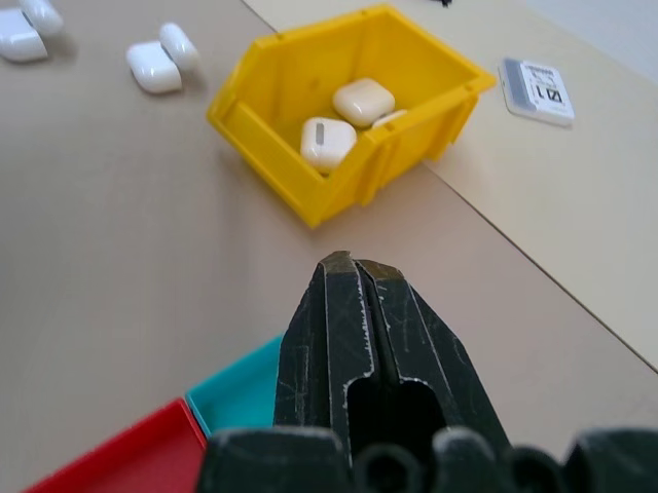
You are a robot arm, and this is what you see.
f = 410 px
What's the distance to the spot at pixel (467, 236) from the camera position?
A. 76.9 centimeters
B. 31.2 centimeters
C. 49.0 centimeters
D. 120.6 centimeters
B
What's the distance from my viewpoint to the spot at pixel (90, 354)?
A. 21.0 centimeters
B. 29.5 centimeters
A
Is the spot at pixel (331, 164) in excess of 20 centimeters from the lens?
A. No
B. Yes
B
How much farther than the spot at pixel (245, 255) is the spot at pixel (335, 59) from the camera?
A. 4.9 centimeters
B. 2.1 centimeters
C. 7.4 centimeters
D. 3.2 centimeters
C
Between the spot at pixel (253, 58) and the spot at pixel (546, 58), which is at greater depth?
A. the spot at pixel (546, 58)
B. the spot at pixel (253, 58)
A
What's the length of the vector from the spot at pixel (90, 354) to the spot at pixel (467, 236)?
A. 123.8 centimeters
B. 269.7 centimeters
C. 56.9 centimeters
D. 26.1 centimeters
D
